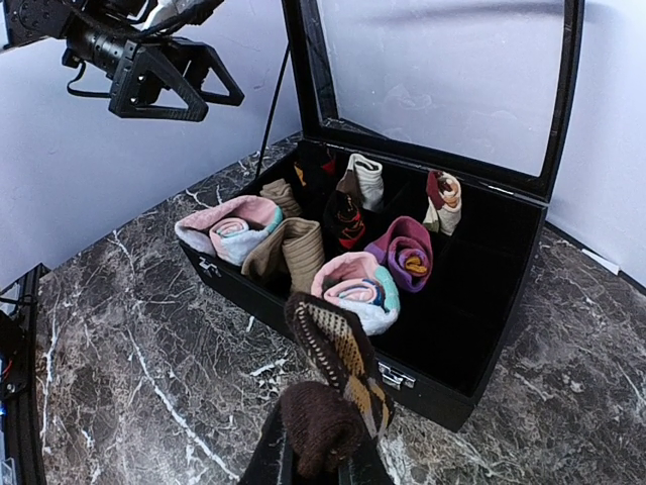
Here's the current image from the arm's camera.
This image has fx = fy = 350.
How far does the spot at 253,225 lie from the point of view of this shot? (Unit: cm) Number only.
38.1
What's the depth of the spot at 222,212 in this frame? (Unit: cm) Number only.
36.4
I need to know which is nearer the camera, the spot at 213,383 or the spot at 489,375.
spot at 489,375
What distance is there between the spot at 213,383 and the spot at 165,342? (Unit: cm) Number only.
9.3
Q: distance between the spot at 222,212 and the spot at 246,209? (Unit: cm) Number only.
3.1
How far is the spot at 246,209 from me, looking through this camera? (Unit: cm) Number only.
38.4
